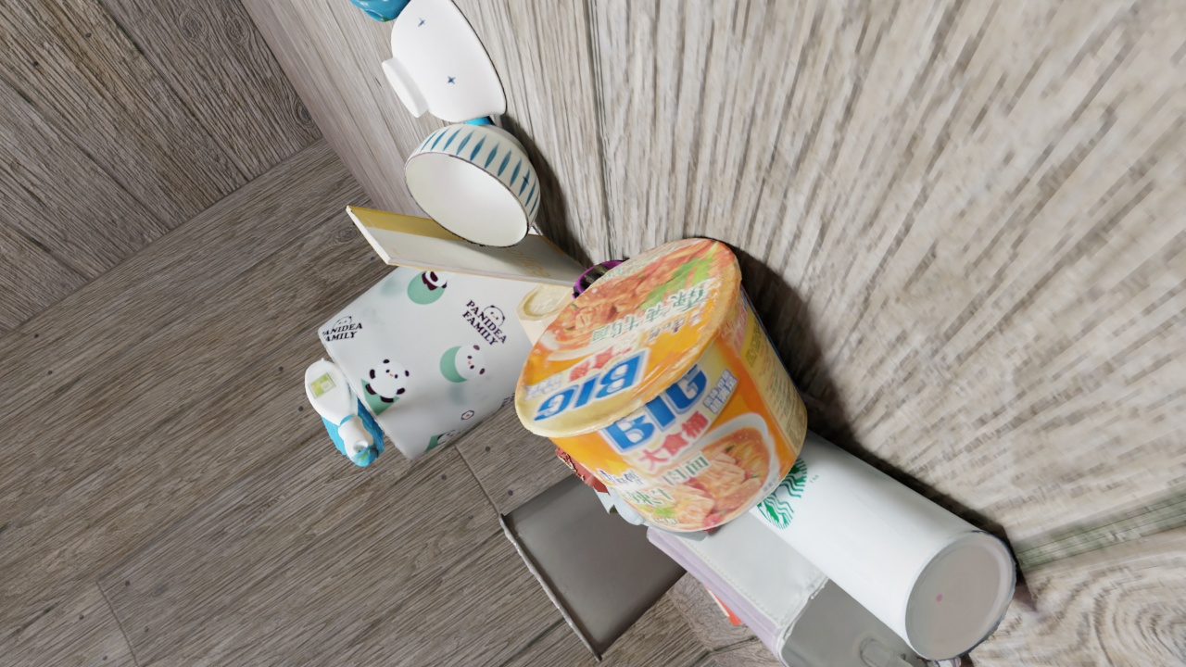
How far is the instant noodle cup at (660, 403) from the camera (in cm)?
49.6
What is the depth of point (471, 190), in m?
0.693
